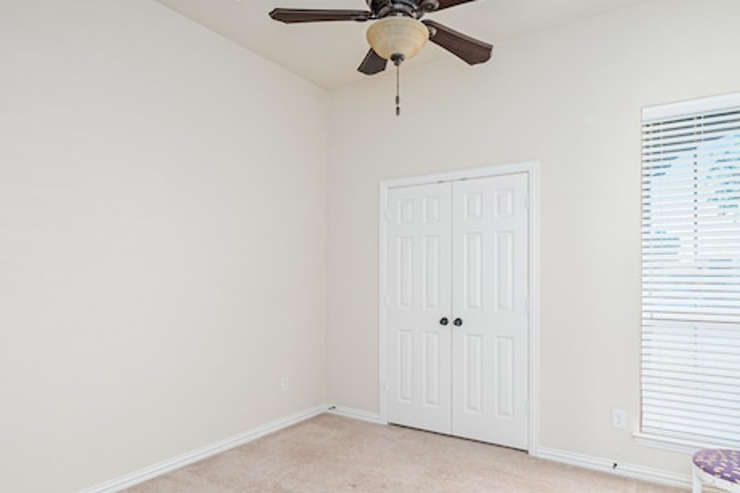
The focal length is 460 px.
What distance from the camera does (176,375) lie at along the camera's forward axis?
3287 millimetres

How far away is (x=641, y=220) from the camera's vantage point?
2.90 m

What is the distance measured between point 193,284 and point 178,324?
0.97 ft

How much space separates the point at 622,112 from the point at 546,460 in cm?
244

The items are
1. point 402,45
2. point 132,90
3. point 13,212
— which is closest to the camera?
point 402,45

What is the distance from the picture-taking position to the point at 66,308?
2746 millimetres

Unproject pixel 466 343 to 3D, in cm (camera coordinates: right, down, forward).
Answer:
(78, 78, 363)

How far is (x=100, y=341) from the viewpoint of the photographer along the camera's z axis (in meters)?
2.88

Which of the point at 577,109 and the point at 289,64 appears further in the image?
the point at 289,64

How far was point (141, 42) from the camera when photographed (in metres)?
3.19

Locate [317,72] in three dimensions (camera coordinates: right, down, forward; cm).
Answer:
(-44, -151, 419)

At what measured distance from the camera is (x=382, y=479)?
292 cm

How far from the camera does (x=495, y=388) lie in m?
3.45

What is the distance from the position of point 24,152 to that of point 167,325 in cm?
128

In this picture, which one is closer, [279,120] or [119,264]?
[119,264]

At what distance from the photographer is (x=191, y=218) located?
135 inches

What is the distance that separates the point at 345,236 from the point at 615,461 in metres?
2.85

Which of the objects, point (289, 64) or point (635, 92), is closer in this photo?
point (635, 92)

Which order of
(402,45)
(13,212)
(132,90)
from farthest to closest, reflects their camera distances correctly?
(132,90) → (13,212) → (402,45)

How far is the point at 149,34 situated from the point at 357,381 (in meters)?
3.11

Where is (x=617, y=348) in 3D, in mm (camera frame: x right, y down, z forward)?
(1647, 676, 2937)

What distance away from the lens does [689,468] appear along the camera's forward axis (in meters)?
2.64

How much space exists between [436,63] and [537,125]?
104 centimetres
